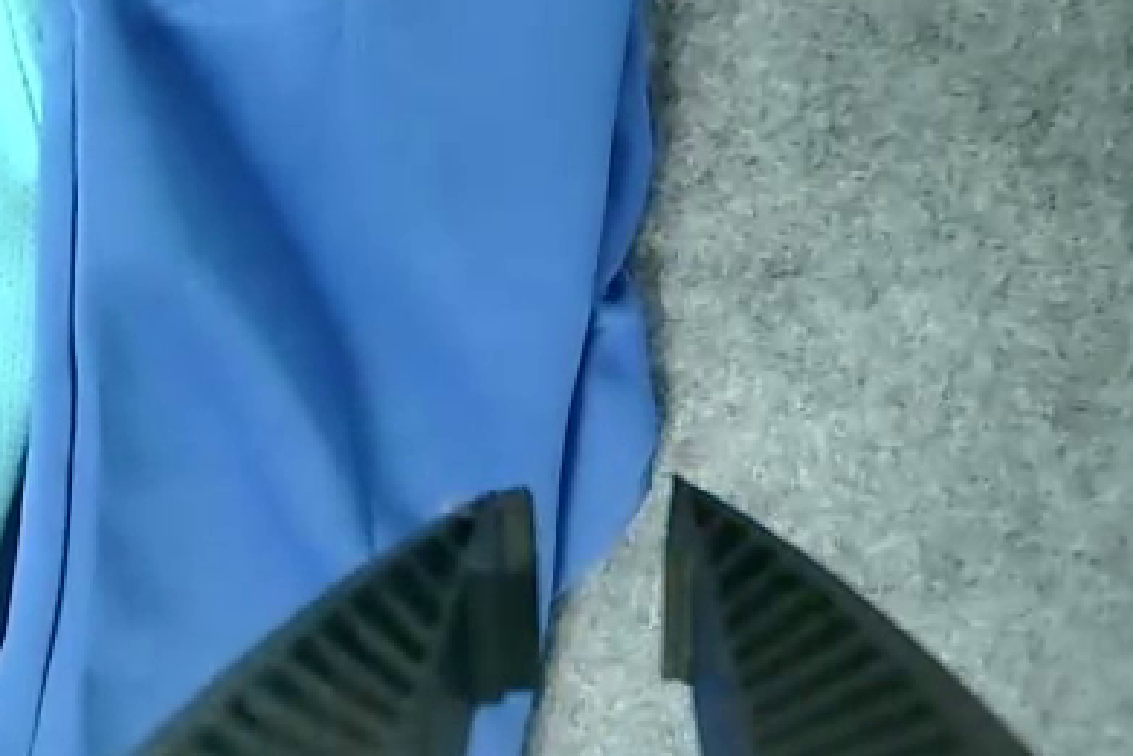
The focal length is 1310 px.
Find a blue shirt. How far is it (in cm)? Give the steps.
Pixel: (346, 146)
Opposite edges: (40, 234), (628, 252)
Size in the image = sqrt((628 - 40)^2 + (252 - 234)^2) = 588 px
Actual size: about 8.9 cm
Distance from the camera = focal length * actual size / size in the image = 1310 * 8.9 / 588 = 19.8 cm
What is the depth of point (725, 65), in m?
0.231
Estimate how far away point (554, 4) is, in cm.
18.6
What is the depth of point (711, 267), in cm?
23.7
